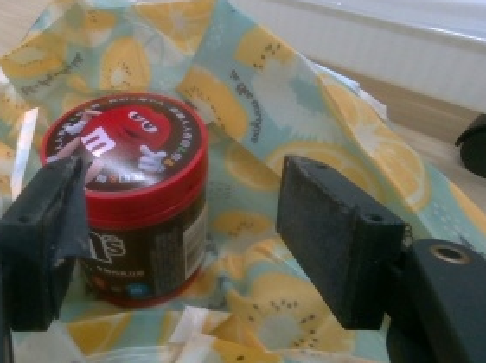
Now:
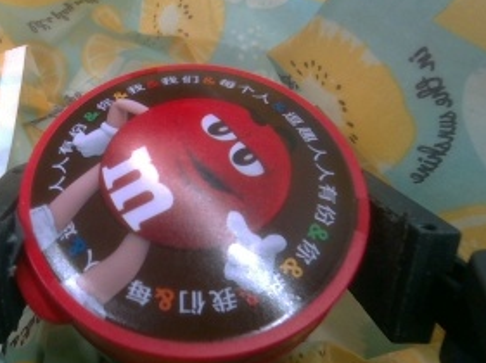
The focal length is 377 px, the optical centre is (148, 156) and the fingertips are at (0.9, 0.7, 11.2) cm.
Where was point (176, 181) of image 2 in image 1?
[116, 137]
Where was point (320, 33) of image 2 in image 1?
[194, 72]
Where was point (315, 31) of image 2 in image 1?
[192, 71]
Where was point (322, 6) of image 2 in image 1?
[193, 58]
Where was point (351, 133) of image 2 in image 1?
[221, 123]
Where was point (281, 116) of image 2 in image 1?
[168, 109]
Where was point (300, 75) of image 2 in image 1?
[191, 96]
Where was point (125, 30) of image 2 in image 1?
[89, 89]
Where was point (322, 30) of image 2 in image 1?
[194, 70]
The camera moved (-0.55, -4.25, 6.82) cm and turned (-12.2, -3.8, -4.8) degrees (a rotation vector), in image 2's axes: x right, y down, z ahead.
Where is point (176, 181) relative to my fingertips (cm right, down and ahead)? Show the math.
Same point in image 1: (116, 137)
Lens distortion: small
Without the rotation = (116, 137) rotated by (12.2, 3.8, 4.8) degrees = (146, 53)
Disparity in y = 53 - 181 = -128 px
Pixels from centre = 53 - 156 = -103 px
Depth = (focal length * move down - pixels from centre * move ahead) / disparity = (377 * (-4.25) - (-103) * 6.82) / (-128) = (-1602.25 - (-702.46)) / (-128) = -899.79 / (-128) = 7.0 cm
Right of the camera = (x - centre x) * depth / focal length = (176 - 148) * 7.0 / 377 = 0.5 cm
Down from the camera = (y - centre y) * depth / focal length = (181 - 156) * 7.0 / 377 = 0.5 cm
Offset = (right, down, depth) - fingertips = (0.5, 0.5, 7.0) - (0.9, 0.7, 11.2) = (-0.4, -0.2, -4.2) cm
Between the fingers? maybe
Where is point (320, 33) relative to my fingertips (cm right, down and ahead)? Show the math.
Same point in image 1: (194, 72)
Lens distortion: small
Without the rotation = (194, 72) rotated by (12.2, 3.8, 4.8) degrees = (235, -14)
Disparity in x = 235 - 320 = -85 px
Pixels from centre = 235 - 148 = 87 px
Depth = (focal length * move right - pixels from centre * move ahead) / disparity = (377 * (-0.55) - 87 * 6.82) / (-85) = (-207.35 - 593.34) / (-85) = -800.69 / (-85) = 9.4 cm
Right of the camera = (x - centre x) * depth / focal length = (320 - 148) * 9.4 / 377 = 4.3 cm
Down from the camera = (y - centre y) * depth / focal length = (33 - 156) * 9.4 / 377 = -3.1 cm
Offset = (right, down, depth) - fingertips = (4.3, -3.1, 9.4) - (0.9, 0.7, 11.2) = (3.4, -3.8, -1.8) cm
Between the fingers? no
